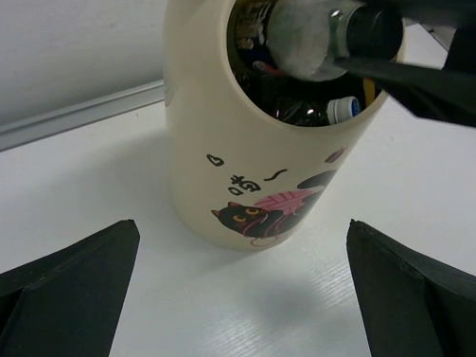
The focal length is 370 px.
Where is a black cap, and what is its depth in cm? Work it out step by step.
Location: (375, 29)
Opposite edges: (347, 29), (402, 34)
Span in pixels = √((402 − 347)² + (34 − 29)²) = 55 px
Real span ≈ 3.2 cm
Depth = focal length × real span / span in pixels = 370 × 3.2 / 55 = 21.5 cm
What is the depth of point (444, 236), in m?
0.55
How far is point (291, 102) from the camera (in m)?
0.29
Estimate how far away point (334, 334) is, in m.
0.46
